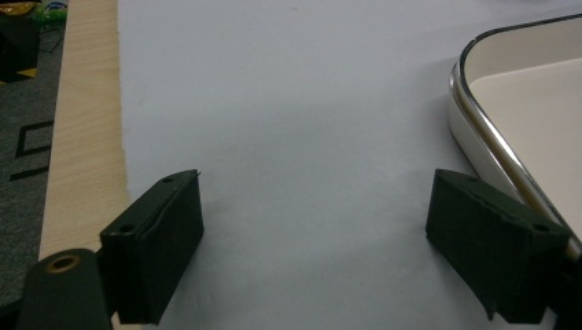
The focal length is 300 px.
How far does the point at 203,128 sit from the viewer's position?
0.412 feet

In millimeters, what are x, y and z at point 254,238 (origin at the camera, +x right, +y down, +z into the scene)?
(-12, 26, 103)

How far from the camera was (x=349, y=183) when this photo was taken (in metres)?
0.112

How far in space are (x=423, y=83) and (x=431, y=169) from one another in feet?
0.151

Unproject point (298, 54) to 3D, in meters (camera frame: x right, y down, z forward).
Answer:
(0.004, -0.054, 0.147)

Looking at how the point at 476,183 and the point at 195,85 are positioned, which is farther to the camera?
the point at 195,85

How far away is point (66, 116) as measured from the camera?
0.149m

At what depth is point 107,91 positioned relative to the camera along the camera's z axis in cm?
15.7

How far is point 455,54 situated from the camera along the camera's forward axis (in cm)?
14.6

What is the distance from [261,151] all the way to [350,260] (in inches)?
2.08

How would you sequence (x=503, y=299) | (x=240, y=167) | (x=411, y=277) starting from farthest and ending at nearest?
(x=240, y=167), (x=411, y=277), (x=503, y=299)

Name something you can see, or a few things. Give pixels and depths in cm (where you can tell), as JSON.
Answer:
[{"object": "white mat", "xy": [295, 103], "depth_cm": 13.1}, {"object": "metal-edged white tray", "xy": [482, 103]}]

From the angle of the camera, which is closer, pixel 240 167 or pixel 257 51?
pixel 240 167

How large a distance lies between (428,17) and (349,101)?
0.254 feet

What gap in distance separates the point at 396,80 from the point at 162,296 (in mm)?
126

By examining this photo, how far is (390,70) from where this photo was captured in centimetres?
14.1

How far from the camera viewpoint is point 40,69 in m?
1.018

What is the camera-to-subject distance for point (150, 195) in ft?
0.246
